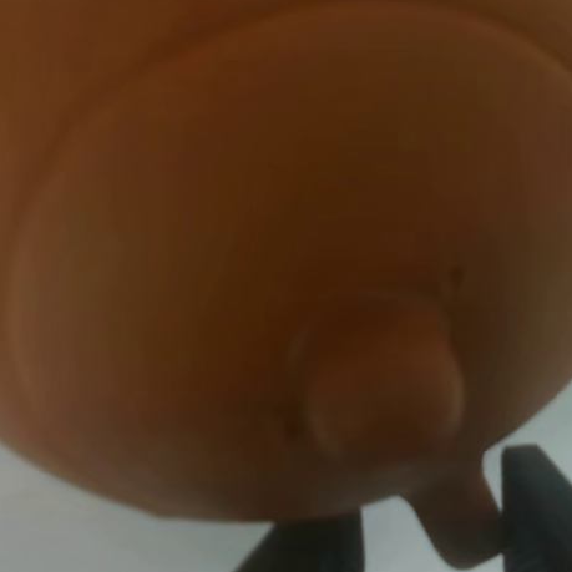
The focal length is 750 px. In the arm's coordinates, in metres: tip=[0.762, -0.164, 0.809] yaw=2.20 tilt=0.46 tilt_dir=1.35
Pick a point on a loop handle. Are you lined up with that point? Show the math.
Loop handle: at (454, 529)
Going straight down, the gripper lands at: (424, 489)
Gap right in the image ≈ 0.000 m
Gap up in the image ≈ 0.007 m, after correcting for the viewing angle (in raw pixels, the point is below the landing spot)
Image right, in the arm's axes = (cos(yaw), sin(yaw)) = (cos(2.20), sin(2.20)) = (-0.589, 0.808)
Image up, in the arm's axes = (-sin(yaw), cos(yaw)) = (-0.808, -0.589)
Move = gap right × image right + gap up × image up = 0.000 × (-0.589, 0.808) + 0.007 × (-0.808, -0.589) = (-0.006, -0.004) m
Target = tip + move = (0.762, -0.164) + (-0.006, -0.004) = (0.756, -0.168) m
Length of the move = √((-0.006)² + (-0.004)²) = 0.007 m
Lined up (within 0.02 m)? 0.007 < 0.02, so yes
